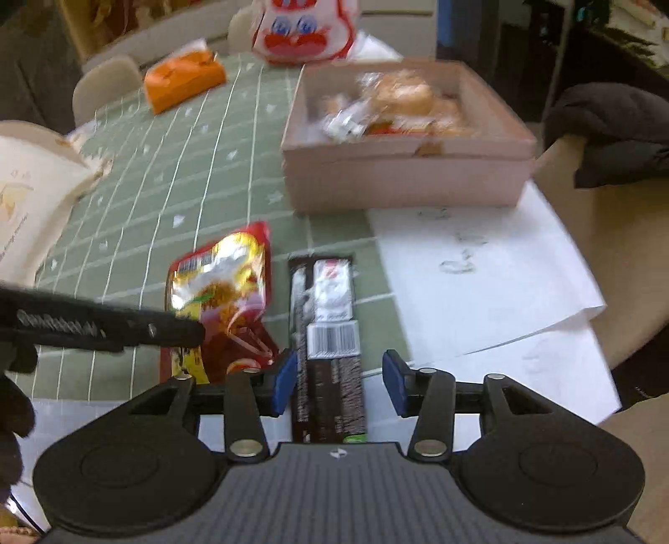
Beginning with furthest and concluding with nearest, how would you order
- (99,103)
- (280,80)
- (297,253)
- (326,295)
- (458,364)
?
1. (99,103)
2. (280,80)
3. (297,253)
4. (326,295)
5. (458,364)

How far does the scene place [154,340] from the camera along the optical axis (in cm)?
13.0

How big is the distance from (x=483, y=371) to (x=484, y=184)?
14.7cm

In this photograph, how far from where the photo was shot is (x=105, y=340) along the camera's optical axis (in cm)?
9.8

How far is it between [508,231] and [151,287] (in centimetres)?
30.1

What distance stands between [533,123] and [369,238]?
2.384 m

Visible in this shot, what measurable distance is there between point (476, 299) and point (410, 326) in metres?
0.052

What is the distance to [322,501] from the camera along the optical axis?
0.042 metres

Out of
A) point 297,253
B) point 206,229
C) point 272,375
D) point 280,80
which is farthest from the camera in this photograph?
point 280,80

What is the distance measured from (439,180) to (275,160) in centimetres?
17.1

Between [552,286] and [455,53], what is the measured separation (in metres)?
3.521

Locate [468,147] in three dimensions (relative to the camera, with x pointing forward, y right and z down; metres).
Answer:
(0.200, 0.095, -0.099)

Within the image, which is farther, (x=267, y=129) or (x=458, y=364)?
(x=267, y=129)

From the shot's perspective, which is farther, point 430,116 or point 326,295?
point 430,116

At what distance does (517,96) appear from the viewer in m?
1.612

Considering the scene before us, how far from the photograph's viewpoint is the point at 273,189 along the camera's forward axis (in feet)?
0.911

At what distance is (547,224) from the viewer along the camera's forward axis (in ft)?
0.753

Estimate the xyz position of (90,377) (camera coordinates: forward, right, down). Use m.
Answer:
(0.188, -0.203, 0.078)

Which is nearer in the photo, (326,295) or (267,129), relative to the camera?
(326,295)

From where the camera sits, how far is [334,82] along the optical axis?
31.9cm

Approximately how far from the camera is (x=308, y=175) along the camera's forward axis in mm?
222

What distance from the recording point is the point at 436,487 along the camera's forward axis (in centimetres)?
4.4

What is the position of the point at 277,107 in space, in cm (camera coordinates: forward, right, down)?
(38.3, -8.5, -24.5)
